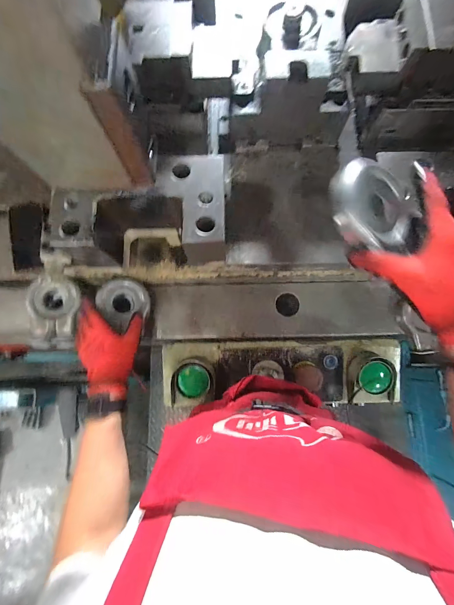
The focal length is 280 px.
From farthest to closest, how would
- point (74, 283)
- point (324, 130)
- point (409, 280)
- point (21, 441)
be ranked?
point (21, 441) → point (74, 283) → point (324, 130) → point (409, 280)

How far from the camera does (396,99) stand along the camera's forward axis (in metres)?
0.428

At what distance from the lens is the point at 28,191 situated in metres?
0.629

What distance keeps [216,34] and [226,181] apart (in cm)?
23.1

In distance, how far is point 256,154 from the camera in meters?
0.514

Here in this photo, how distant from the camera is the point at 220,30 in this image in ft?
1.557

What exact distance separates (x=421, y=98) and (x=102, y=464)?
679 mm

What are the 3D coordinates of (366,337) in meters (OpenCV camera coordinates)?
(0.289, 0.072, 0.587)

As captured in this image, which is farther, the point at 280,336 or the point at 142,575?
the point at 280,336

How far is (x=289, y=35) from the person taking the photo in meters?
0.435

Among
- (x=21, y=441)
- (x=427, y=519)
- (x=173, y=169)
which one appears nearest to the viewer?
(x=427, y=519)

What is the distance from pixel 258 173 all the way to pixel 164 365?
0.416 meters

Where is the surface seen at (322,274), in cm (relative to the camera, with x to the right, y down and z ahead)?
(19.3, -5.6, 57.3)

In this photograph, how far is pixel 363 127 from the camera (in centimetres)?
49.5

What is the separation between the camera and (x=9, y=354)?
69.4cm

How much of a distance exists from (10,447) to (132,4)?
1157 mm

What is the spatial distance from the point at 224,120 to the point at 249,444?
20.68 inches

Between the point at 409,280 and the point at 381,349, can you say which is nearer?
the point at 409,280

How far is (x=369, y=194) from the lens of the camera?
306mm

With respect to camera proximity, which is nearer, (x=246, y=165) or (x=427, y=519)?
(x=427, y=519)

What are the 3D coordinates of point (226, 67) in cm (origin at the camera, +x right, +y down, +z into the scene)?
(-0.2, -37.2, 44.8)

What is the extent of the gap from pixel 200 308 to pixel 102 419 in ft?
0.938

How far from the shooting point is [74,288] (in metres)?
0.534
